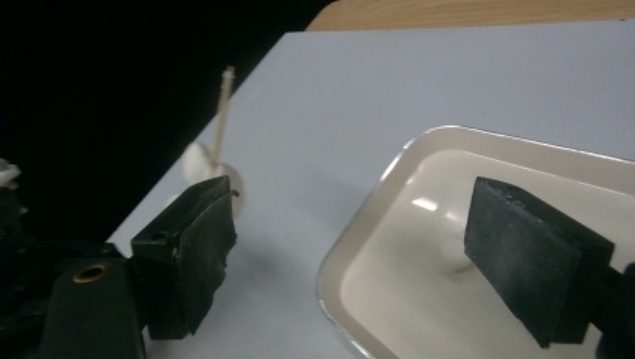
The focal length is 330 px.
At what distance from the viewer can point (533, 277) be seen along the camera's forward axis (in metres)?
0.073

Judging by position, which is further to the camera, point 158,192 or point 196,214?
point 158,192

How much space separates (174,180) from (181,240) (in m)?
0.397

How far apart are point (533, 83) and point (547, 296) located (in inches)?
8.26

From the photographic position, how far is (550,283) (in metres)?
0.068

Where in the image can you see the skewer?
(222, 112)

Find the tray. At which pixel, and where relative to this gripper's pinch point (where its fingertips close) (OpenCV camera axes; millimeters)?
[360,225], offset (21, 22, 108)

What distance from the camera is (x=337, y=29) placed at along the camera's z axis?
462 millimetres

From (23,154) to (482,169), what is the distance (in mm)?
866

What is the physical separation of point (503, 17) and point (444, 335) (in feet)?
0.948

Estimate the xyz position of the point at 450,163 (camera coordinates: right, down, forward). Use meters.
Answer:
(0.092, -0.011, 0.224)

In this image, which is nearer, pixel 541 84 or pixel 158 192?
pixel 541 84

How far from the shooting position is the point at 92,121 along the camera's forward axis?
2.284 ft

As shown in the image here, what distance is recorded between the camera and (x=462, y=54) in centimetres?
27.7

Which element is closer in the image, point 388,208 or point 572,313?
point 572,313

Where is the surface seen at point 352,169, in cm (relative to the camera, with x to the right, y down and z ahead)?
(3.0, -0.9, 27.2)

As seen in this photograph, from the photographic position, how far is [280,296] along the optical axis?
240mm

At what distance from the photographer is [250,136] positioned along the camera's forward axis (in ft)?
1.272

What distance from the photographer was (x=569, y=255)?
2.48 inches
